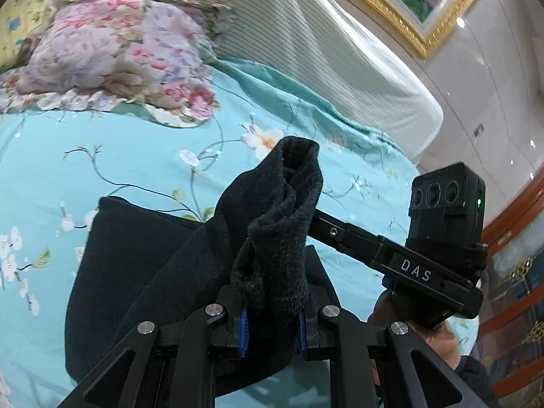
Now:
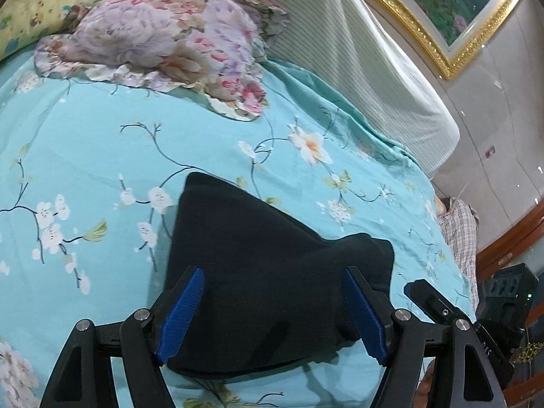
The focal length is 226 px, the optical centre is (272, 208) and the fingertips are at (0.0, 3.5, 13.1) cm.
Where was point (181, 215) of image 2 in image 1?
[90, 241]
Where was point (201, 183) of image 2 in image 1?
[107, 207]
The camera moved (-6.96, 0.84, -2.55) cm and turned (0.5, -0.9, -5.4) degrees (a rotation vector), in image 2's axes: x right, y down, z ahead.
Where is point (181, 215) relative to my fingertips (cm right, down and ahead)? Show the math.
In image 1: (90, 241)
Lens distortion: too large to triangulate
Estimated depth ≈ 17.2 cm
Right of the camera ≈ -7.3 cm
Down from the camera ≈ 0.5 cm
From the fingertips = (right, down, depth) - fingertips = (-7.3, 0.5, 17.2) - (0.0, 3.5, 13.1) = (-7.3, -3.0, 4.1) cm
Is that point where the fingertips would close? no
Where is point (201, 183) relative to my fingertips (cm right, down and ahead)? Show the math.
In image 1: (107, 207)
Lens distortion: too large to triangulate
Estimated depth ≈ 19.2 cm
Right of the camera ≈ -6.3 cm
Down from the camera ≈ -2.3 cm
From the fingertips = (right, down, depth) - fingertips = (-6.3, -2.3, 19.2) - (0.0, 3.5, 13.1) = (-6.3, -5.8, 6.1) cm
Is that point where the fingertips would close? no
